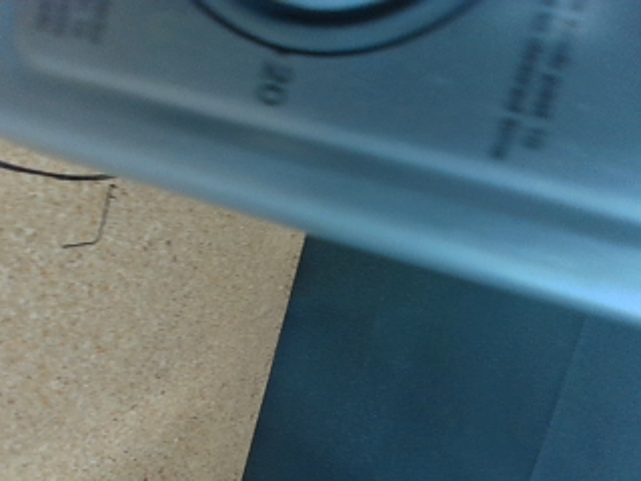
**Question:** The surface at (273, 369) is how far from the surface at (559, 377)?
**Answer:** 20.1 cm

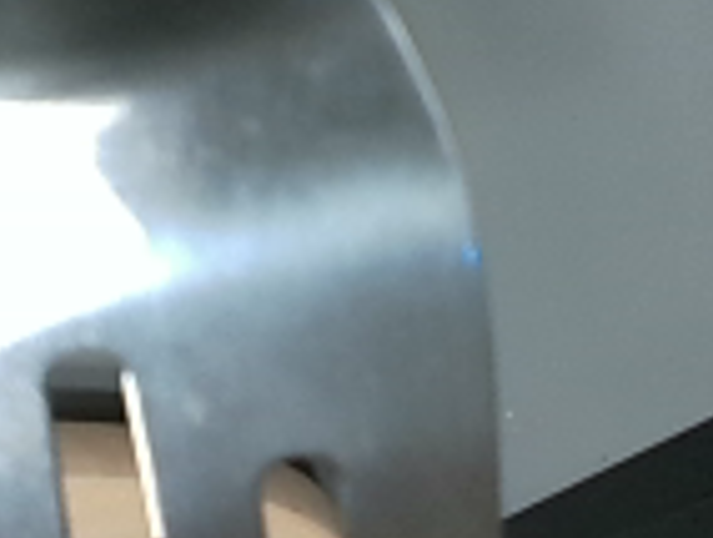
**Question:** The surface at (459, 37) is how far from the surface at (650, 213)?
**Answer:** 5.4 cm

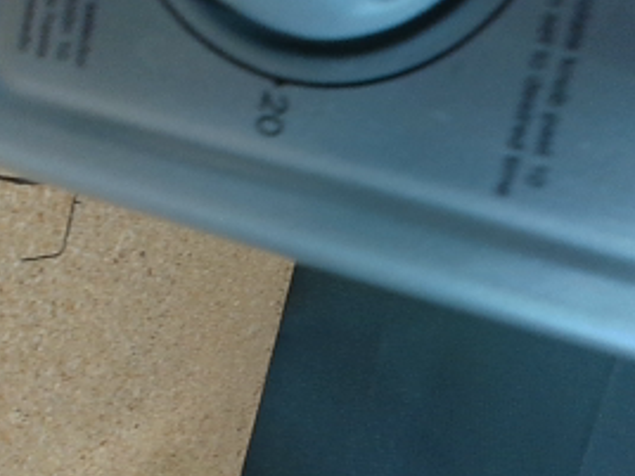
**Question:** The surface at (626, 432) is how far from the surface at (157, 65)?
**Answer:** 38.4 cm

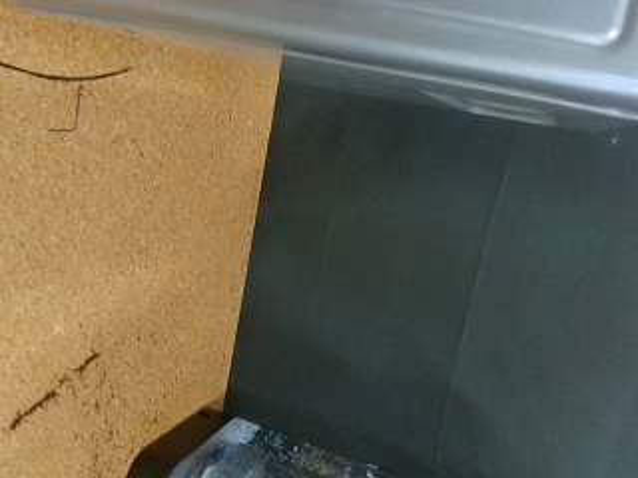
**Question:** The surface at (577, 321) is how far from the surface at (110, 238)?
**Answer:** 32.4 cm

